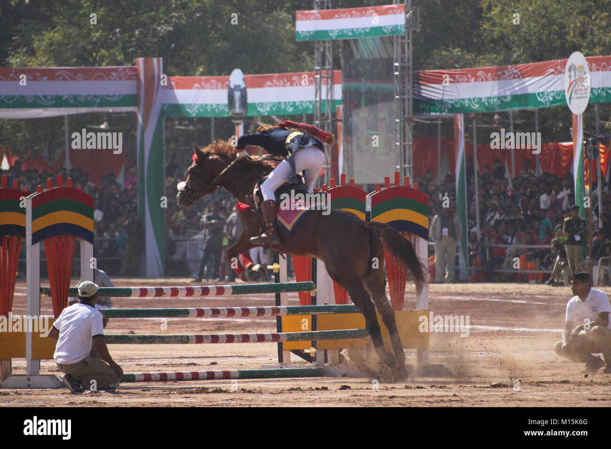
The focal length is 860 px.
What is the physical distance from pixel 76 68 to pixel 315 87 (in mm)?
6429

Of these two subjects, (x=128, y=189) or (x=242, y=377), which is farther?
(x=128, y=189)

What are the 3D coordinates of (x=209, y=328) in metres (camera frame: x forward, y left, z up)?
(14.12, 1.57, -1.70)

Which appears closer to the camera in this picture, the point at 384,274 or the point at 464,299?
the point at 384,274

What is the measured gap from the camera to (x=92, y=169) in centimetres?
2800

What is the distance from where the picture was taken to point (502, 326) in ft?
43.9

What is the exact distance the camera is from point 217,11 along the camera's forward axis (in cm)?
3325

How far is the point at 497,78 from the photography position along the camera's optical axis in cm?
2039

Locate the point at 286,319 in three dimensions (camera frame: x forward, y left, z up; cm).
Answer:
(968, 21, -107)

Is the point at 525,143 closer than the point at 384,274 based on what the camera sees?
No

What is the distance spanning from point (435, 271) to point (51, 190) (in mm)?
13516

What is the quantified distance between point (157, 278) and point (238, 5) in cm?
1573

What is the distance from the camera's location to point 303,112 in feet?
76.3

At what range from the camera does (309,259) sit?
9.80 m

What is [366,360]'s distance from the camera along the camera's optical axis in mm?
9531

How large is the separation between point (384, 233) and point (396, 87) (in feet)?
42.0

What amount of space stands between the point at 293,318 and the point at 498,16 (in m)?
21.1

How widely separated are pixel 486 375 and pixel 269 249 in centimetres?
257

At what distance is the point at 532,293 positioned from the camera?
17.3 m

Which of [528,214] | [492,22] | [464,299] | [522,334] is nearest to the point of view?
[522,334]

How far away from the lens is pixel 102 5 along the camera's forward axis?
32.4 m

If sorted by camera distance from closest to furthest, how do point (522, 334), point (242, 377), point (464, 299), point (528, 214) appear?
point (242, 377) < point (522, 334) < point (464, 299) < point (528, 214)

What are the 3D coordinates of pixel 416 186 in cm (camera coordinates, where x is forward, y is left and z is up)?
(1803, -232, 80)
